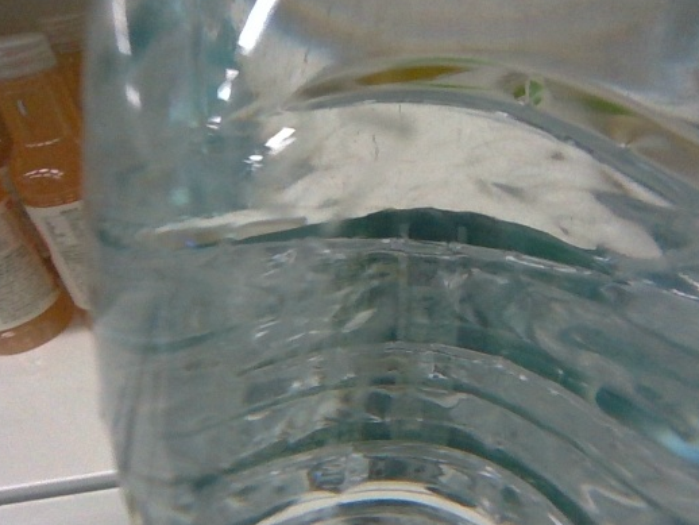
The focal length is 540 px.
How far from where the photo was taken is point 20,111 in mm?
334

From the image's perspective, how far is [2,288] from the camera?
36.6cm

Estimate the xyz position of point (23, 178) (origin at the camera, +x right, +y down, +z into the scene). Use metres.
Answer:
(-0.206, -0.053, 0.346)

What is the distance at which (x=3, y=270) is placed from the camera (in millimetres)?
362

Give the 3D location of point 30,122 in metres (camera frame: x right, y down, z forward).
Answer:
(-0.195, -0.086, 0.336)

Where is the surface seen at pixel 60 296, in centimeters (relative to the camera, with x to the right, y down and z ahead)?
(-21.7, 2.6, 40.9)

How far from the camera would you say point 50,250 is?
0.366 meters

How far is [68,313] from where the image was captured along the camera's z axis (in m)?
0.418

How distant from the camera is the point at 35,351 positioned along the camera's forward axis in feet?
1.315

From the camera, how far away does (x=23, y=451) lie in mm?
325

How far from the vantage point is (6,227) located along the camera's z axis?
1.180ft

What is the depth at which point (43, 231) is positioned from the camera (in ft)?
1.175
